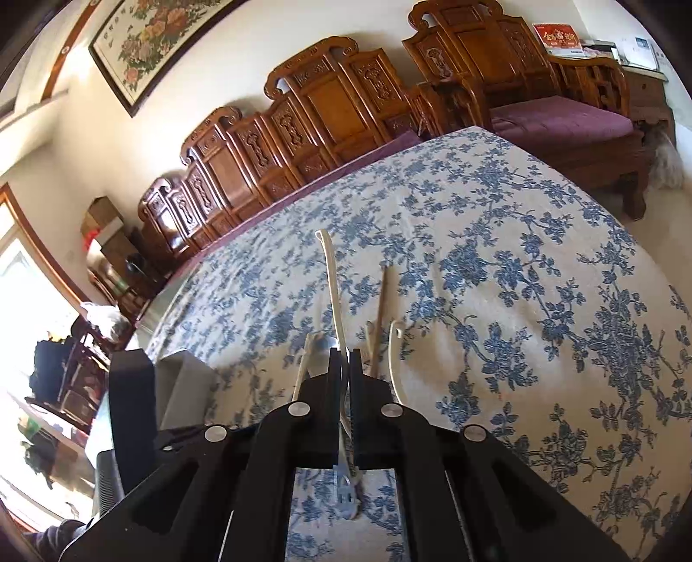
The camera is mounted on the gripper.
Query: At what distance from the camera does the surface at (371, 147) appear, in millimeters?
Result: Roughly 1126 millimeters from the viewpoint.
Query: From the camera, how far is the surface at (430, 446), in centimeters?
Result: 6.1 centimeters, roughly.
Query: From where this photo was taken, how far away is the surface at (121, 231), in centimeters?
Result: 159.9 centimeters from the camera.
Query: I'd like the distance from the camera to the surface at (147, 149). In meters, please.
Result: 1.274 meters.
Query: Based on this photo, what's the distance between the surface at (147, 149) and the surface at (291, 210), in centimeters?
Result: It comes to 157.8 centimeters.
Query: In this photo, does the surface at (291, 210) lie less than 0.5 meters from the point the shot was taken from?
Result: Nope.
